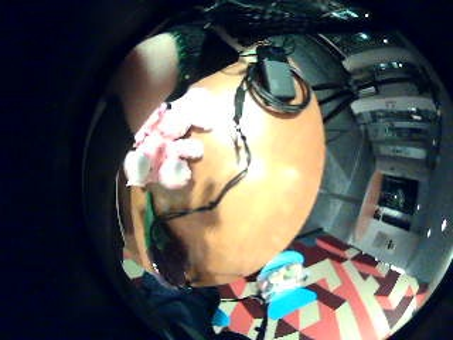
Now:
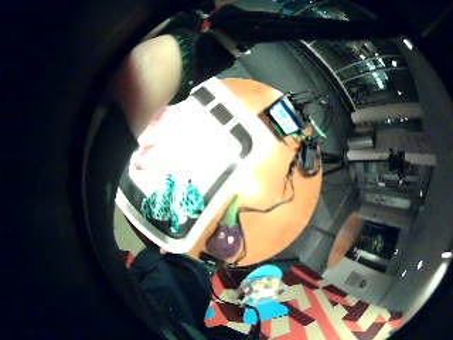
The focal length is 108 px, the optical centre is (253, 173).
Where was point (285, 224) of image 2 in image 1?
[268, 218]
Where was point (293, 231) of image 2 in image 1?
[291, 224]
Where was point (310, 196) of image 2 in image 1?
[310, 154]
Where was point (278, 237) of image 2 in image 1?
[261, 240]
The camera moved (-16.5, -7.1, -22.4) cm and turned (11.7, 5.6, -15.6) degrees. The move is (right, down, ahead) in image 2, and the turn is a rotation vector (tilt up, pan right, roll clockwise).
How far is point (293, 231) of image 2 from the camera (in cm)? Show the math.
Same point in image 1: (291, 224)
Lens distortion: too large to triangulate
Estimated depth ≈ 46.7 cm
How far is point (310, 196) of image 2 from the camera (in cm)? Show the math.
Same point in image 1: (310, 154)
Lens distortion: too large to triangulate
Estimated depth ≈ 50.2 cm
